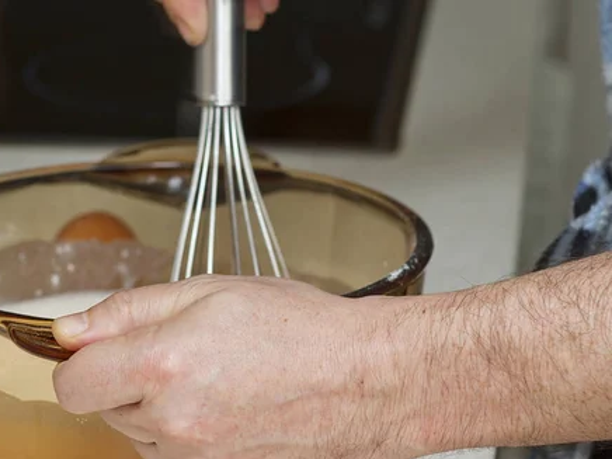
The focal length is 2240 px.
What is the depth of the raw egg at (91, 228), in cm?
111.5
